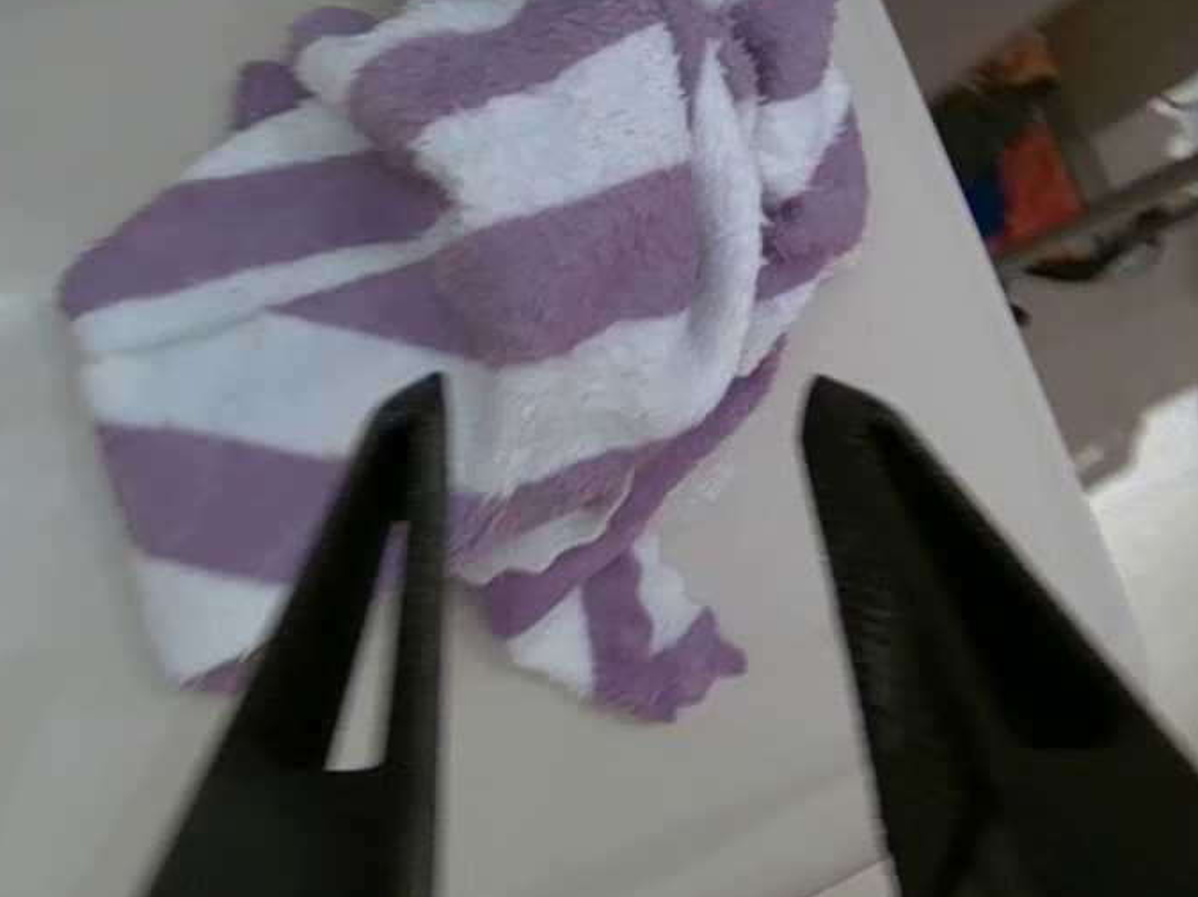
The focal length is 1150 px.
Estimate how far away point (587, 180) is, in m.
0.208
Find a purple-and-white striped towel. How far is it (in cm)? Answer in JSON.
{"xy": [521, 203], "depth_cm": 20.4}
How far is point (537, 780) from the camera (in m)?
0.262
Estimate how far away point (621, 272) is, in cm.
20.9
